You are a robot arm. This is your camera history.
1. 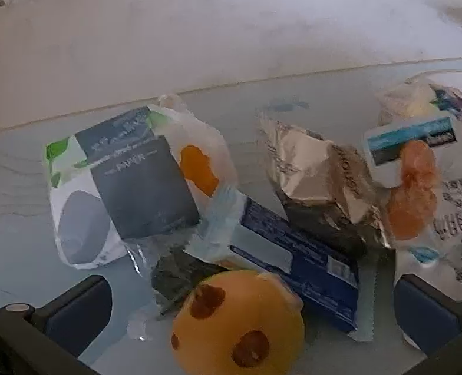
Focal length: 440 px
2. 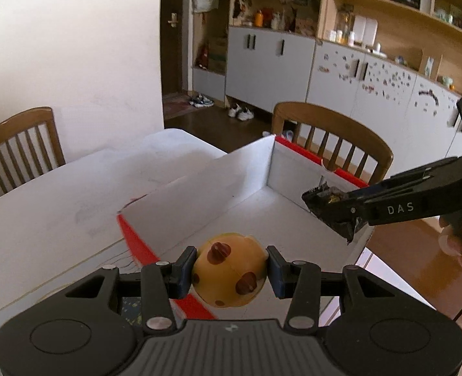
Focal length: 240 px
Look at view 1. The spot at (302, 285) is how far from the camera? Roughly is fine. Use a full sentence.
The depth at the spot at (302, 285) is 21 cm.

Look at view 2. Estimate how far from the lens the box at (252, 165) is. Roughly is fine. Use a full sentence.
The box at (252, 165) is at a depth of 39 cm.

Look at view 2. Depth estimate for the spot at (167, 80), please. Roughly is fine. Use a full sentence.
The spot at (167, 80) appears at a camera distance of 285 cm.

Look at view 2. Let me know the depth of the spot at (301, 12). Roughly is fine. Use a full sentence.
From the lens, the spot at (301, 12) is about 177 cm away.

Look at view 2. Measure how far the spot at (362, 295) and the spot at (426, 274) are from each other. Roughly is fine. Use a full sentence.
A straight line from the spot at (362, 295) to the spot at (426, 274) would be 172 cm long.

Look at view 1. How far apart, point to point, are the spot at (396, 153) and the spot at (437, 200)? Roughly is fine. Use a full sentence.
Between the spot at (396, 153) and the spot at (437, 200), the distance is 4 cm.

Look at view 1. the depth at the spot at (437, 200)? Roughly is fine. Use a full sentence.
The depth of the spot at (437, 200) is 23 cm.

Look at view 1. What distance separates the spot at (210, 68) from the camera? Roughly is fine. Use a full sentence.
The camera sees the spot at (210, 68) at a depth of 39 cm.

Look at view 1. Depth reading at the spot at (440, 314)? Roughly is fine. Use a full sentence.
From the lens, the spot at (440, 314) is about 10 cm away.

